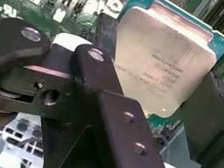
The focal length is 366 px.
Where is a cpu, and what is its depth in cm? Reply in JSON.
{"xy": [162, 57], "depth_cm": 14.6}
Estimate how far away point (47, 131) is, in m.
0.107
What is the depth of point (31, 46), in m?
0.100
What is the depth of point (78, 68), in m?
0.103
